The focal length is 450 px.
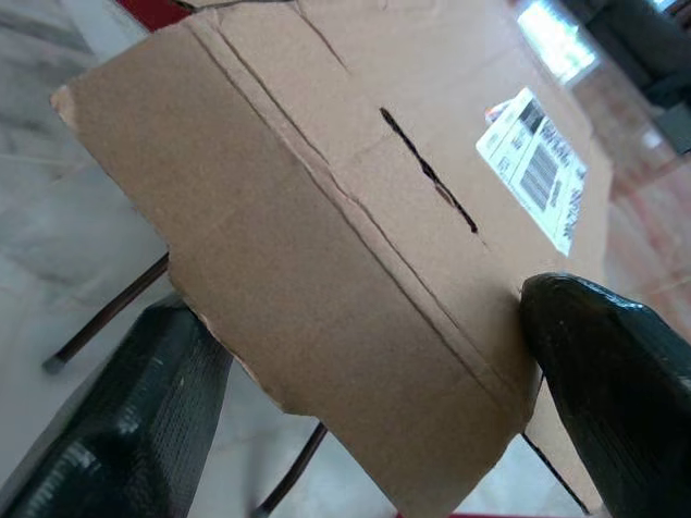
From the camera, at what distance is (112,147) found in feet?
0.255

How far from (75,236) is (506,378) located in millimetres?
936

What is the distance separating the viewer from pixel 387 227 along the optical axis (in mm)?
88

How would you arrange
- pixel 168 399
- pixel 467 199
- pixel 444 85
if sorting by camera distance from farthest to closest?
pixel 444 85
pixel 467 199
pixel 168 399

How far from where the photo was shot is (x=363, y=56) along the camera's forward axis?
0.116 m

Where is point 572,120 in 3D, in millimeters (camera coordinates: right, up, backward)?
(115, 70, -223)

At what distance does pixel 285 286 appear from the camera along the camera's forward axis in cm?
7.9

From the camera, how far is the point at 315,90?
9.3cm

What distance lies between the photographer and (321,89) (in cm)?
9.5

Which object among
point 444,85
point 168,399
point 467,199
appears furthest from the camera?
point 444,85

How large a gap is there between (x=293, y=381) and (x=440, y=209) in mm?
52

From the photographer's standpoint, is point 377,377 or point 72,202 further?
point 72,202

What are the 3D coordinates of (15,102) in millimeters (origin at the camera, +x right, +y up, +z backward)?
(-651, 308, -884)

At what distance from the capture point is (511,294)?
0.343 feet

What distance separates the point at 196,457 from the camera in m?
0.075

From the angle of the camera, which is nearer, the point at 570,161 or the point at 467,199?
the point at 467,199

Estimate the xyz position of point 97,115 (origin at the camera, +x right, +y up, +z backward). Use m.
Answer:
(-0.043, 0.025, -0.078)

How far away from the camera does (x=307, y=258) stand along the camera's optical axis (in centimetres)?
8.0

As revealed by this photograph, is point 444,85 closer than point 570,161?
Yes

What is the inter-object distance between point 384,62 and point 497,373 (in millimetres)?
86

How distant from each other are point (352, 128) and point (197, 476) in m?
0.073

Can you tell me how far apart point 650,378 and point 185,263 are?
0.245 feet

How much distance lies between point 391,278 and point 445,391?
0.95 inches
